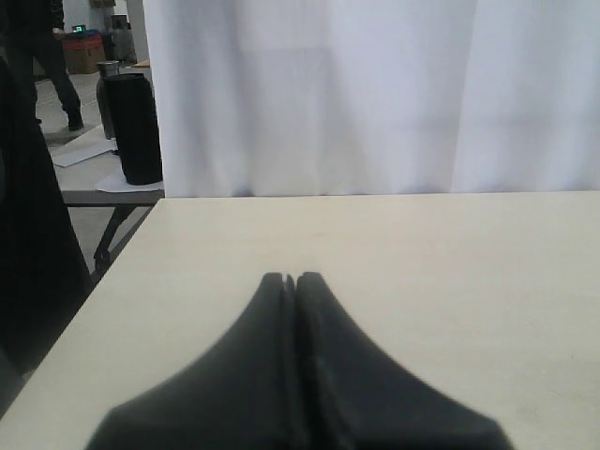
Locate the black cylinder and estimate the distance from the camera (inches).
[132, 127], 27.0 inches

